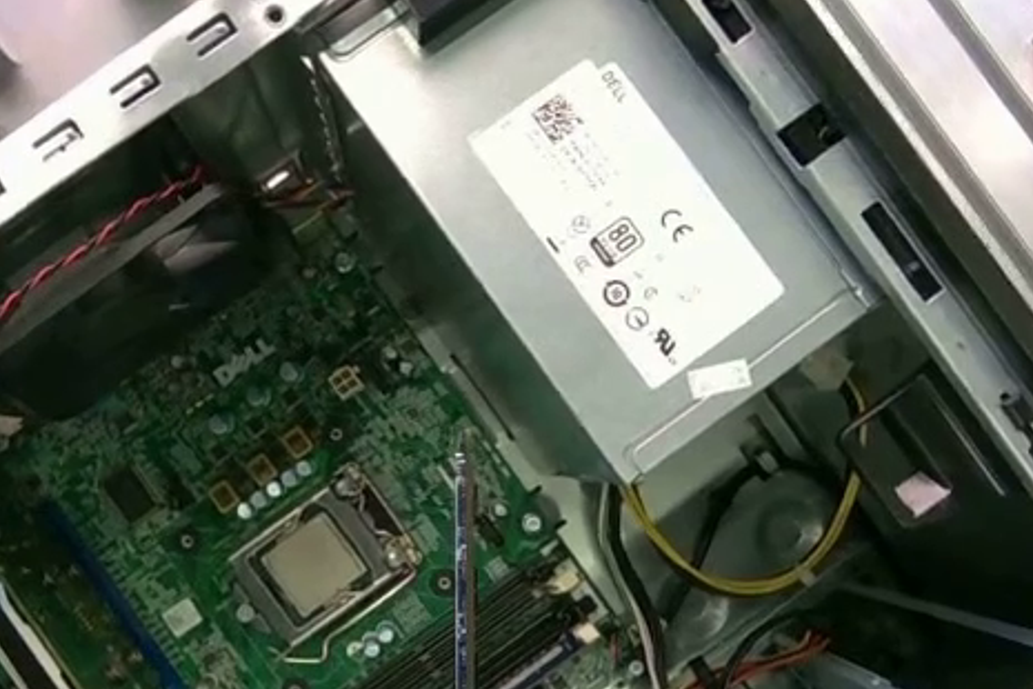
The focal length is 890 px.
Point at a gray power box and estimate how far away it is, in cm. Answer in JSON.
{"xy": [618, 258], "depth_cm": 22.2}
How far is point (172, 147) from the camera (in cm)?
22.4
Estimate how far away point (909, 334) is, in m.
0.228
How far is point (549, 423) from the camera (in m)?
0.269
